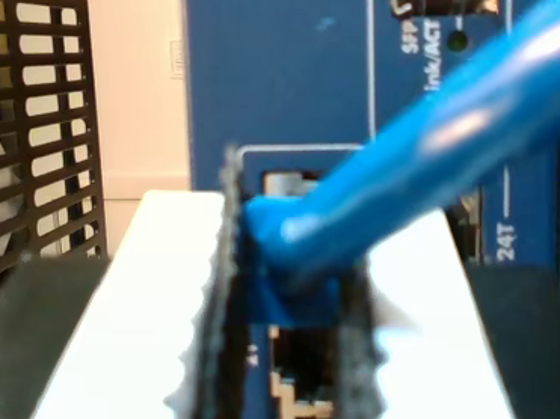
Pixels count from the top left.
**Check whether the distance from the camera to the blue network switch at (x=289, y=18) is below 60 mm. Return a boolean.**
false

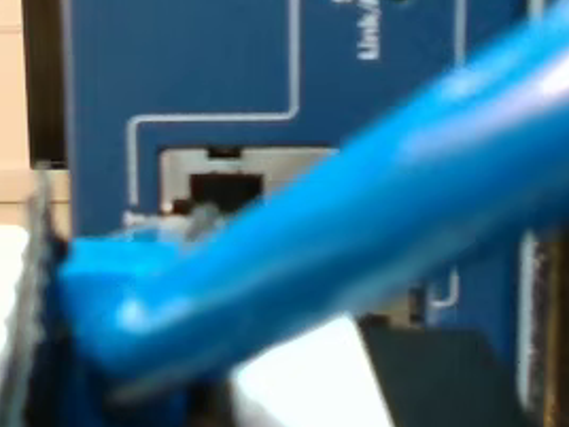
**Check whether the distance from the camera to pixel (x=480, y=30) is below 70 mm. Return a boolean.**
false

